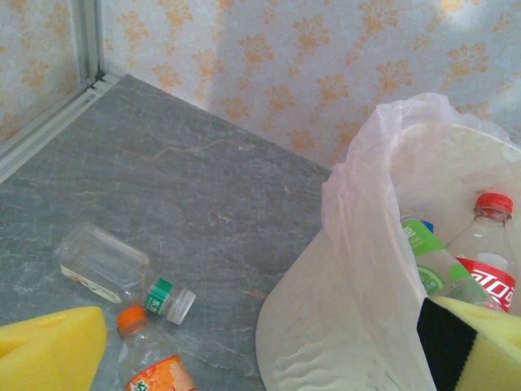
Give the straight-line distance between the orange-capped bottle located at (149, 368) and the tool tip. Answer in cm.
Something like 28.2 centimeters.

Along the tool's pointing axis, how far past the tip is the red-capped bottle located at (482, 248), in cm?
I'd say 17.9 centimeters.

Left or right: where is the red-capped bottle located at (482, 248) relative to the jaws?
Looks like right.

